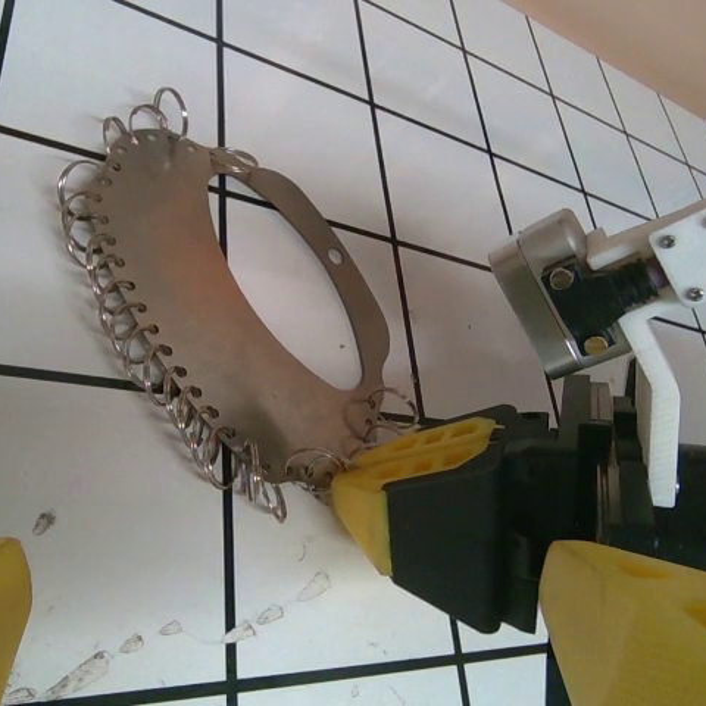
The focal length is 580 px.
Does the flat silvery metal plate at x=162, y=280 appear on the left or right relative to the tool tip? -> left
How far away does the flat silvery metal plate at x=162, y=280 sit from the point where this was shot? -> approx. 23.0 centimeters
